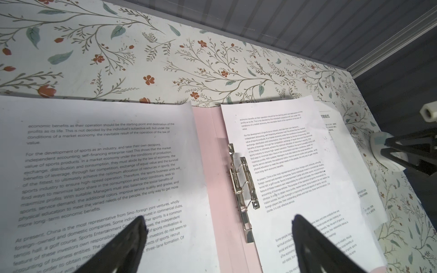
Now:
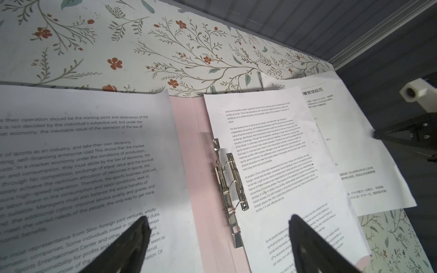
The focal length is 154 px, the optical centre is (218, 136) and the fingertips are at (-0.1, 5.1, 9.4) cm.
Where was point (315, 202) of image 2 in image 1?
[326, 208]
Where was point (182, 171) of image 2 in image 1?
[201, 171]
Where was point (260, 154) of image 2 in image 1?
[272, 159]
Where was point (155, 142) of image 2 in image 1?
[179, 145]
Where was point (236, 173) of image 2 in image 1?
[249, 175]
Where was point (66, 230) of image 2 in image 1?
[113, 211]
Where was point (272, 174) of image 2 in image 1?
[283, 179]
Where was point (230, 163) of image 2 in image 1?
[243, 165]
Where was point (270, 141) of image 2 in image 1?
[281, 147]
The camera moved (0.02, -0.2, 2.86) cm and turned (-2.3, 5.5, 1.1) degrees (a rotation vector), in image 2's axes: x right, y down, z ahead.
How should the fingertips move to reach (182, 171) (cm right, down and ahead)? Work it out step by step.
Match in image 1: (201, 171)
Lens distortion: small
Without the rotation = (201, 171) rotated by (2.3, -5.5, -1.1) degrees = (187, 165)
Disparity in y = 165 - 171 = -6 px, too small to triangulate
Estimated depth ≈ 18.3 cm
Right of the camera ≈ -4.3 cm
Down from the camera ≈ 3.9 cm
Offset = (right, down, depth) - fingertips = (-4.3, 3.9, 18.3) - (-0.1, 5.1, 9.4) = (-4.2, -1.2, 8.9) cm
If I closed now, would that point be between the fingertips? no
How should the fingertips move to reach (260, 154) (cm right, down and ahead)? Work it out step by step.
Match in image 1: (272, 159)
Lens distortion: small
Without the rotation = (272, 159) rotated by (2.3, -5.5, -1.1) degrees = (256, 151)
Disparity in x = 256 - 260 = -4 px, too small to triangulate
Estimated depth ≈ 24.9 cm
Right of the camera ≈ 6.8 cm
Down from the camera ≈ 2.7 cm
Offset = (right, down, depth) - fingertips = (6.8, 2.7, 24.9) - (-0.1, 5.1, 9.4) = (6.9, -2.4, 15.5) cm
If I closed now, would that point be between the fingertips? no
